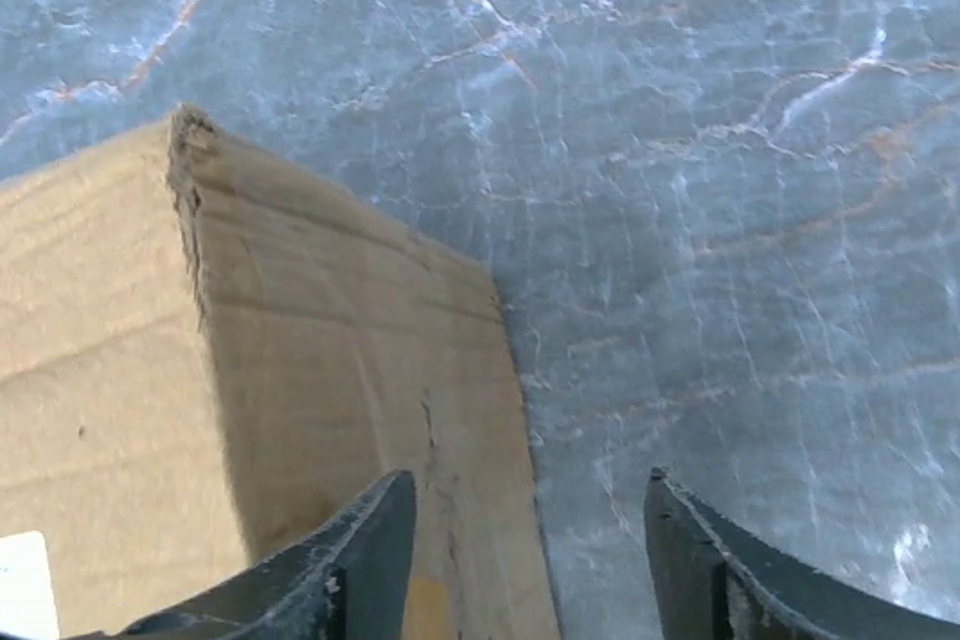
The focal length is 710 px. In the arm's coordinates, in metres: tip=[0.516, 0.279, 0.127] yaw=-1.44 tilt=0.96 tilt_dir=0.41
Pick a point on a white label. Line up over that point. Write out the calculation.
White label: pixel (8, 570)
Going straight down, the gripper lands at: (636, 462)
Offset right in the picture ~ -0.101 m
Offset up in the picture ~ -0.015 m
Picture right, in the arm's axes = (cos(yaw), sin(yaw)) = (cos(-1.44), sin(-1.44)) = (0.130, -0.991)
Picture up, in the arm's axes = (-sin(yaw), cos(yaw)) = (0.991, 0.130)
Move = offset right * picture right + offset up * picture up = -0.101 * (0.130, -0.991) + (-0.015) * (0.991, 0.130) = (-0.028, 0.098) m
Goal = tip + move = (0.516, 0.279) + (-0.028, 0.098) = (0.488, 0.377) m
Length of the move = sqrt((-0.028)**2 + 0.098**2) = 0.102 m
Already lined up (within 0.02 m)? 0.102 >= 0.02, so no
